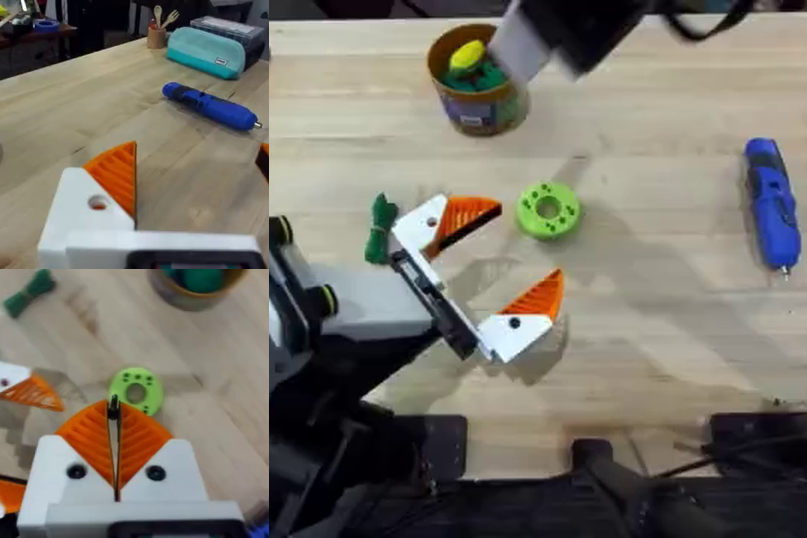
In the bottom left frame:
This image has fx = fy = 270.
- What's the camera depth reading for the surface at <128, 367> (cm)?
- Around 47.4 centimeters.
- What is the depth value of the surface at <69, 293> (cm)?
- Around 45.5 centimeters.
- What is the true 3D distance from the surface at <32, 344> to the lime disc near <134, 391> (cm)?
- Around 19.4 centimeters.
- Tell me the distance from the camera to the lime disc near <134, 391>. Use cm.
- Around 47.5 centimeters.
